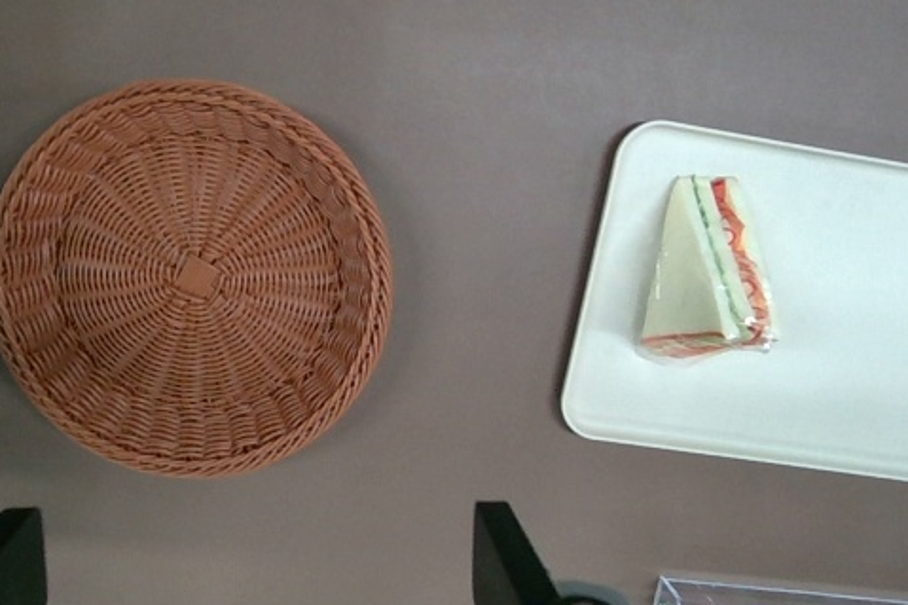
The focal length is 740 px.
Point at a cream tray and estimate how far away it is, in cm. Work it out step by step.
Pixel: (861, 372)
Endpoints: (755, 459), (797, 145)
Apparent size = sqrt((797 - 755)^2 + (459 - 145)^2) = 317 px
True size: about 26.8 cm
Distance from the camera = focal length * true size / apparent size = 740 * 26.8 / 317 = 62.6 cm
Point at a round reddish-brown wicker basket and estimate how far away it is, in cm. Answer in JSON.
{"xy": [188, 279], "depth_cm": 57.3}
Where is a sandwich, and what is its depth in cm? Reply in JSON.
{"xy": [708, 270], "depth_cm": 53.2}
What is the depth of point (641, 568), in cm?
65.4
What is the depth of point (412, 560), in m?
0.64
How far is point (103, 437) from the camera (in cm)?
55.6
